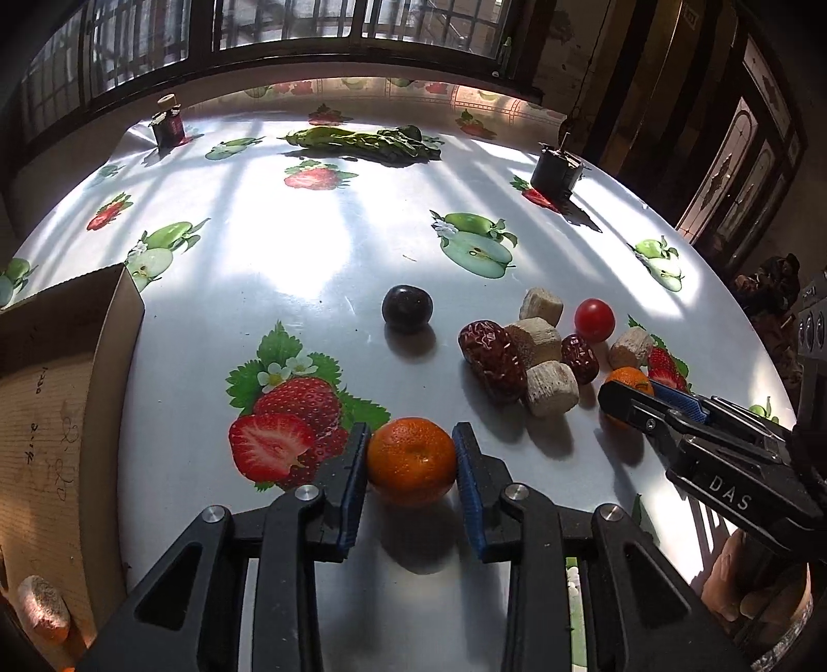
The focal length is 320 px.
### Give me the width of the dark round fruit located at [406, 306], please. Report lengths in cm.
2.6 centimetres

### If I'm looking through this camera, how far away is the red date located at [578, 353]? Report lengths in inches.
Looks like 6.5 inches.

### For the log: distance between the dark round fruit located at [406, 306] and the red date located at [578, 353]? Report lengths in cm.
The distance is about 10.2 centimetres.

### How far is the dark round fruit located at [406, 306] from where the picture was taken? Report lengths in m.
0.162 metres, roughly.

